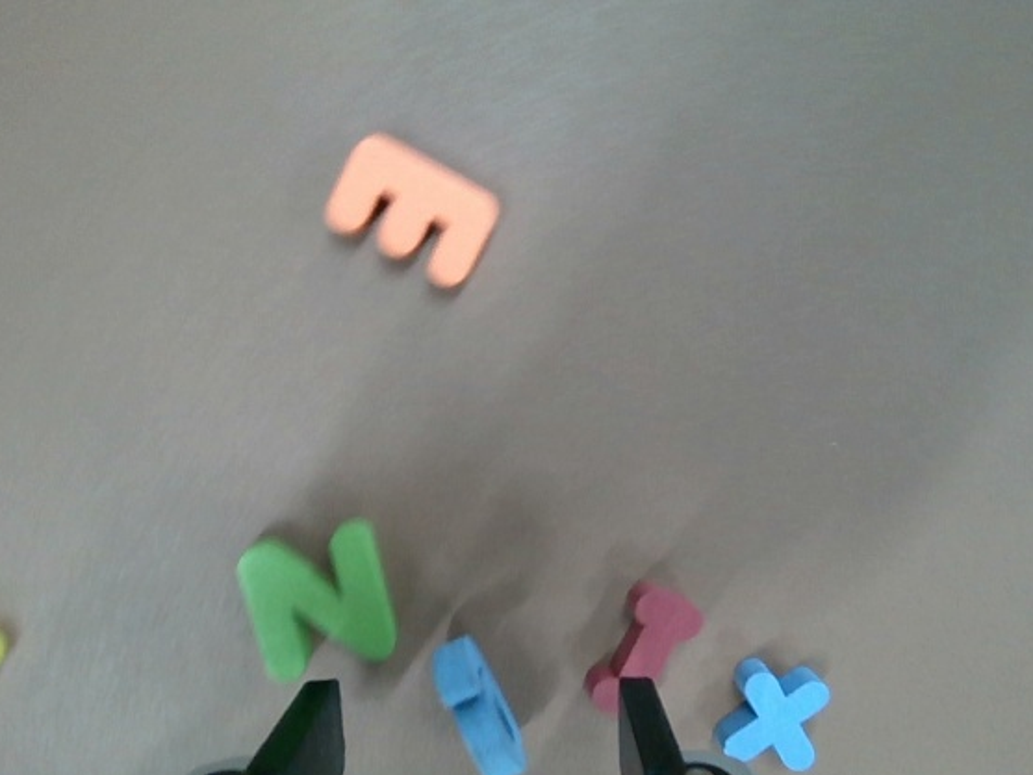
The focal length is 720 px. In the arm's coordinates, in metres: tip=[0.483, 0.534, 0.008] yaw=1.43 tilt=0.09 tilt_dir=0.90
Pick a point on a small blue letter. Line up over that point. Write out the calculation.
Small blue letter: at (481, 707)
Spot straight below the gripper: (478, 708)
Gap right in the picture ≈ 0.001 m
Gap up in the picture ≈ 0.000 m
Picture right, in the arm's axes = (cos(yaw), sin(yaw)) = (cos(1.43), sin(1.43)) = (0.140, 0.990)
Picture up, in the arm's axes = (-sin(yaw), cos(yaw)) = (-0.990, 0.140)
Move = gap right · picture right + gap up · picture up = 0.001 · (0.140, 0.990) + 0.000 · (-0.990, 0.140) = (0.000, 0.001) m
New position = tip + move = (0.483, 0.534) + (0.000, 0.001) = (0.483, 0.535) m
Length of the move = √(0.000² + 0.001²) = 0.001 m
Lined up already (within 0.02 m)? 0.001 < 0.02, so yes
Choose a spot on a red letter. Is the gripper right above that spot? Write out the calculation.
Red letter: at (648, 640)
Spot straight below the gripper: (478, 708)
Gap right in the picture ≈ 0.039 m
Gap up in the picture ≈ 0.014 m
Picture right, in the arm's axes = (cos(yaw), sin(yaw)) = (cos(1.43), sin(1.43)) = (0.140, 0.990)
Picture up, in the arm's axes = (-sin(yaw), cos(yaw)) = (-0.990, 0.140)
Move = gap right · picture right + gap up · picture up = 0.039 · (0.140, 0.990) + 0.014 · (-0.990, 0.140) = (-0.008, 0.041) m
New position = tip + move = (0.483, 0.534) + (-0.008, 0.041) = (0.475, 0.575) m
Length of the move = √((-0.008)² + 0.041²) = 0.042 m
Lined up (within 0.02 m)? 0.042 ≥ 0.02, so no
